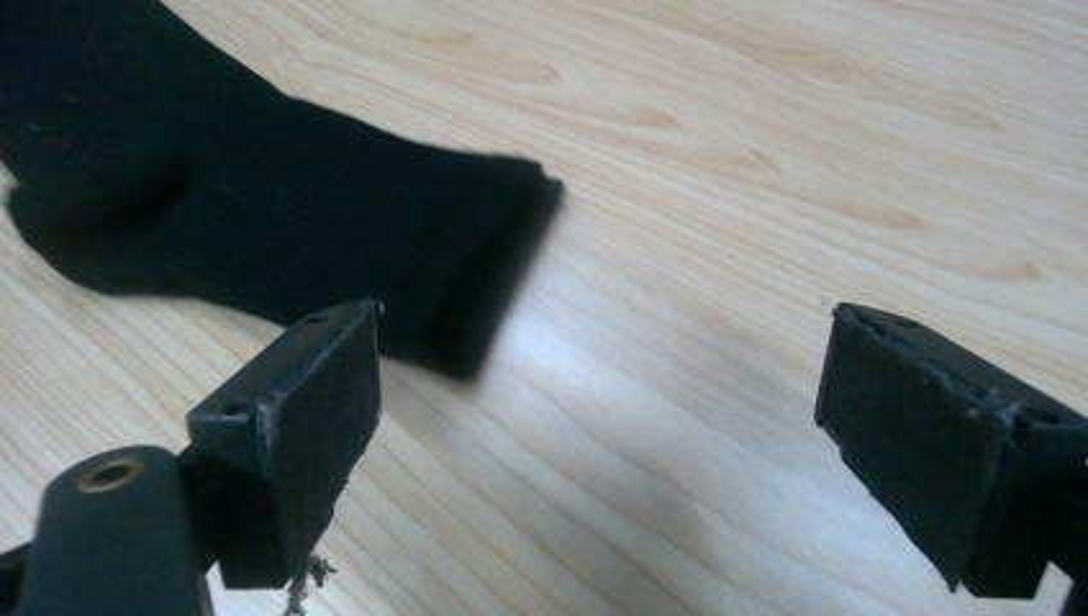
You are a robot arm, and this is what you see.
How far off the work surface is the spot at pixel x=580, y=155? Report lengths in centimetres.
0.0

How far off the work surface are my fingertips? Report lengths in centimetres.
3.8

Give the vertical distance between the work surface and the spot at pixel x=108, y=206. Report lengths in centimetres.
1.6

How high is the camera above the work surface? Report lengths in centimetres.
13.8

